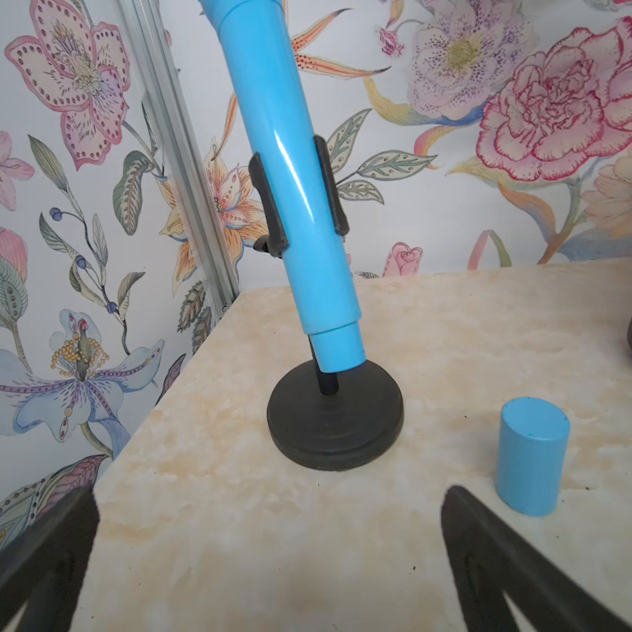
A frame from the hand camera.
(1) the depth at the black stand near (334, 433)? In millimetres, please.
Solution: 257mm
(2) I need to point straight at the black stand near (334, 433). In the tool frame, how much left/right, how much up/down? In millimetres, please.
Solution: 47mm right and 104mm down
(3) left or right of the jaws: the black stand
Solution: right
